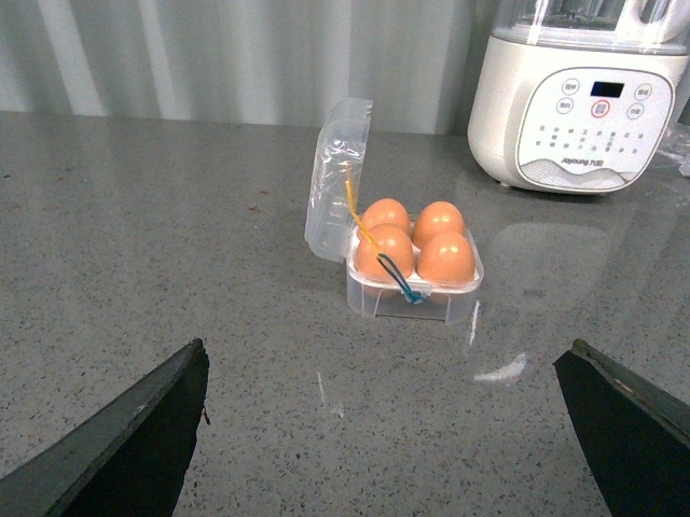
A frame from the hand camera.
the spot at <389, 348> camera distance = 11.3 in
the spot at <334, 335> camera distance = 11.6 in
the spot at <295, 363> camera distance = 10.7 in
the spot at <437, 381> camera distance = 10.4 in
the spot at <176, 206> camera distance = 17.9 in
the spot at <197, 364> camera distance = 3.7 in
